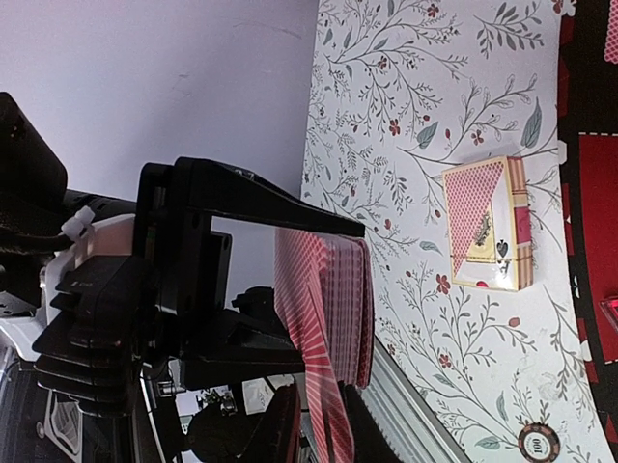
Along the viewing direction, how far away is the spot at pixel column 192, row 370? Report lengths in m. Leave out the unit.
Answer:
0.138
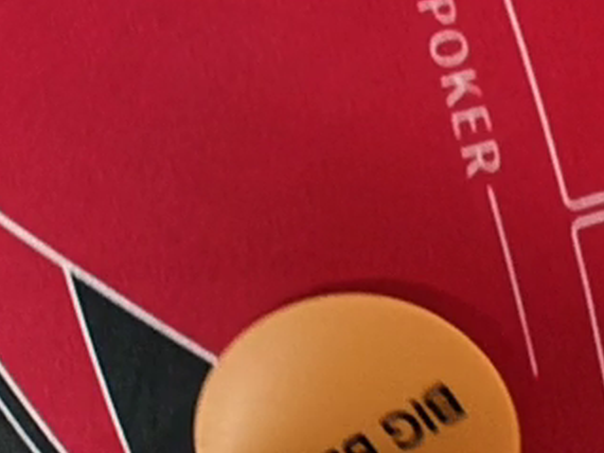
Along the viewing direction, how far away is the spot at pixel column 582, row 283? Report lengths in m. Leave out the unit.
Answer:
0.087
